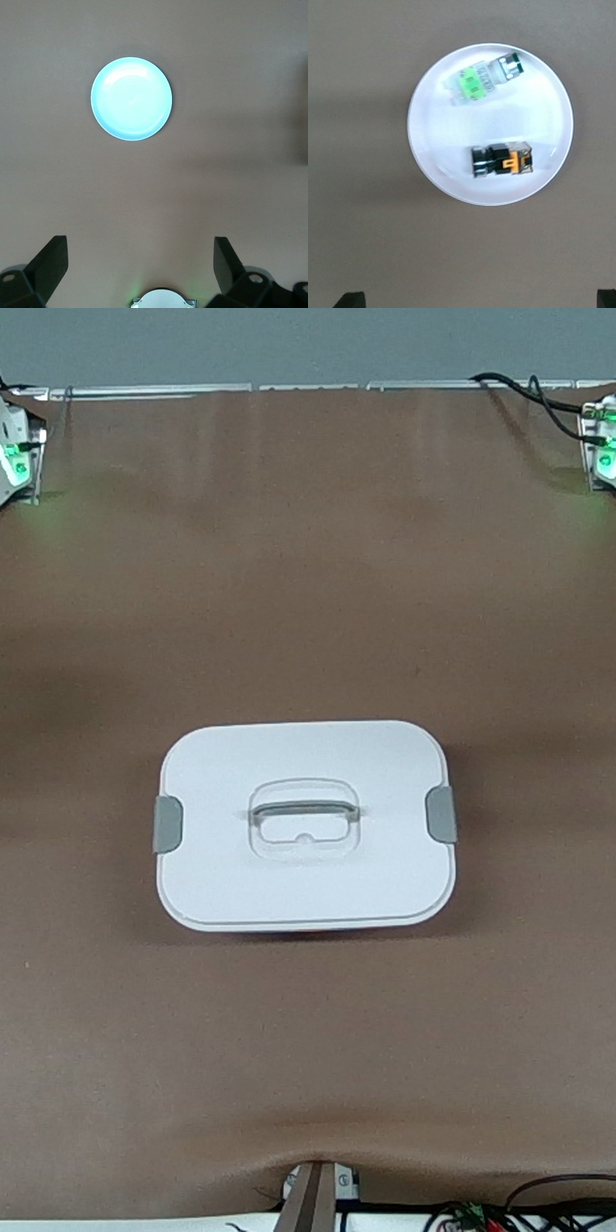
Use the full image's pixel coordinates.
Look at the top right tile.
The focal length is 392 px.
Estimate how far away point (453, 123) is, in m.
0.45
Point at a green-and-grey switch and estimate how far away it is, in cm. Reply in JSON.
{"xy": [483, 80], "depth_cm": 41.1}
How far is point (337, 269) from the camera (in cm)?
49.4
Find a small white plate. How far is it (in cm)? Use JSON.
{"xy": [434, 128], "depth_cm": 45.1}
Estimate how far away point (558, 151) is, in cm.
45.3
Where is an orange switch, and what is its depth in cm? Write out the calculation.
Location: (501, 160)
Edges: (472, 161), (532, 157)
Apparent span = sqrt((532 - 472)^2 + (161 - 157)^2) = 60 px
Physical span: about 6.5 cm
Distance = focal length * physical span / apparent span = 392 * 6.5 / 60 = 42.5 cm
